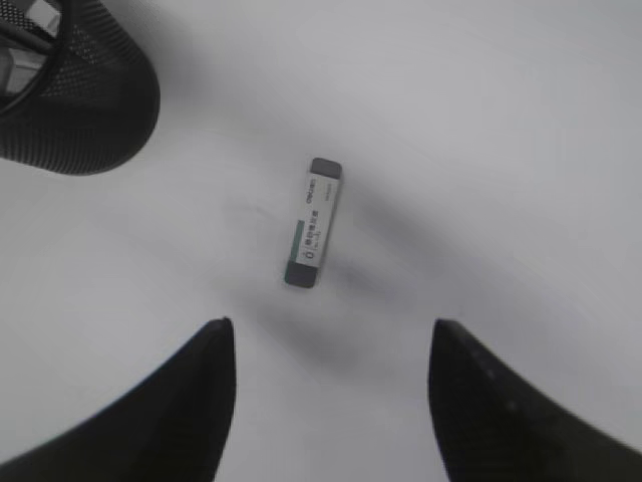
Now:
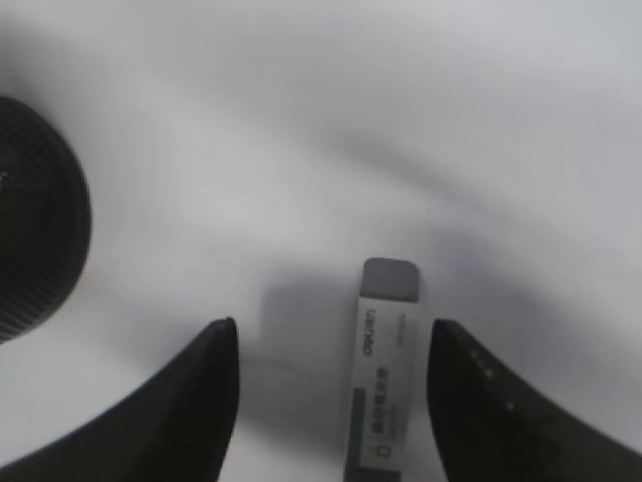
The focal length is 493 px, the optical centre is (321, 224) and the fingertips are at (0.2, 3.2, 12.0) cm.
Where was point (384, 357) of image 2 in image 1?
[317, 206]
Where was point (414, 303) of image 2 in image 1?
[336, 179]
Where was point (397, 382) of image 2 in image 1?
[322, 219]
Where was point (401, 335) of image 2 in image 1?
[328, 195]
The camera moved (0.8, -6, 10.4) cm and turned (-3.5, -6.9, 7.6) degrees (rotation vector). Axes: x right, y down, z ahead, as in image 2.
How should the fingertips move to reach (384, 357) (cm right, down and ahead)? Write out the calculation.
In image 1: (317, 206)
Lens distortion: small
With the camera's turn undone = (317, 206) rotated by (3.5, 6.9, -7.6) degrees = (372, 172)
Disparity in y = 172 − 357 = -185 px
Pixels from centre = 172 − 224 = -52 px
Depth = (focal length × move down − pixels from centre × move ahead) / disparity = (493 × (-6) − (-52) × 10.4) / (-185) = (-2958 − (-540.8)) / (-185) = -2417.2 / (-185) = 13.1 cm
Right of the camera = (x − centre x) × depth / focal length = (384 − 321) × 13.1 / 493 = 1.7 cm
Down from the camera = (y − centre y) × depth / focal length = (357 − 224) × 13.1 / 493 = 3.5 cm
Offset = (right, down, depth) − fingertips = (1.7, 3.5, 13.1) − (0.2, 3.2, 12.0) = (1.5, 0.3, 1.1) cm
Would closing now pinch that exact spot? maybe
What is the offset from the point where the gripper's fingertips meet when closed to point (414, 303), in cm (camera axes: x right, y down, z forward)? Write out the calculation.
In image 1: (336, 179)
Lens distortion: small
With the camera's turn undone = (336, 179) rotated by (3.5, 6.9, -7.6) degrees = (388, 142)
Disparity in y = 142 − 303 = -161 px
Pixels from centre = 142 − 224 = -82 px
Depth = (focal length × move down − pixels from centre × move ahead) / disparity = (493 × (-6) − (-82) × 10.4) / (-161) = (-2958 − (-852.8)) / (-161) = -2105.2 / (-161) = 13.1 cm
Right of the camera = (x − centre x) × depth / focal length = (414 − 321) × 13.1 / 493 = 2.5 cm
Down from the camera = (y − centre y) × depth / focal length = (303 − 224) × 13.1 / 493 = 2.1 cm
Offset = (right, down, depth) − fingertips = (2.5, 2.1, 13.1) − (0.2, 3.2, 12.0) = (2.3, -1.1, 1.1) cm
Would closing now pinch that exact spot? maybe
